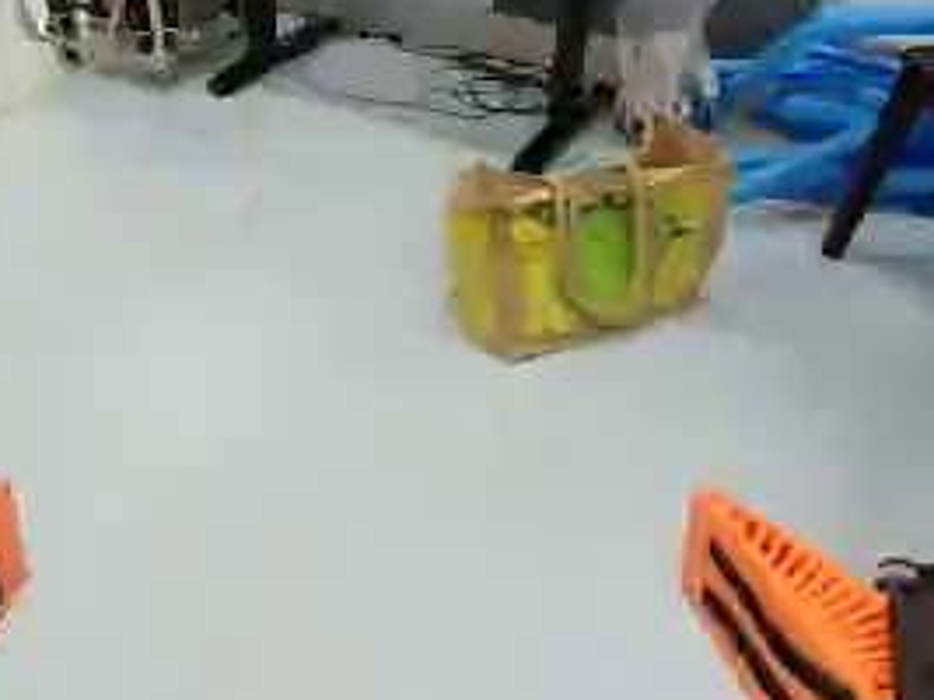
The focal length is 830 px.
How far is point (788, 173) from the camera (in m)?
1.736
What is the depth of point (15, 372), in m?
1.469
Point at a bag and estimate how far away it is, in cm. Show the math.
Pixel: (564, 260)
Opposite edges: (448, 272), (724, 210)
Size in the image = sqrt((724 - 448)^2 + (272 - 210)^2) = 283 px
True size: about 49.3 cm
Depth = focal length * true size / size in the image = 830 * 49.3 / 283 = 144.6 cm
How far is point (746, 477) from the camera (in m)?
1.285
